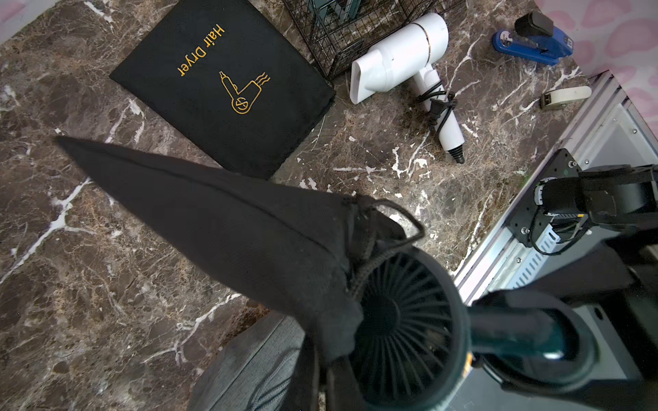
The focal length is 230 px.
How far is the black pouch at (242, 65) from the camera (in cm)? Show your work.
Real size ≈ 20.4 cm
Edge pixels: (183, 134), (275, 28)
Size in pixels = sqrt((275 - 183)^2 + (134 - 28)^2) = 140 px
Distance from the camera = focal length * real size / size in pixels = 230 * 20.4 / 140 = 33.5 cm
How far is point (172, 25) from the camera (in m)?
0.324
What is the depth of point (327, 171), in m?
0.376
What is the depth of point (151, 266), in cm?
32.1
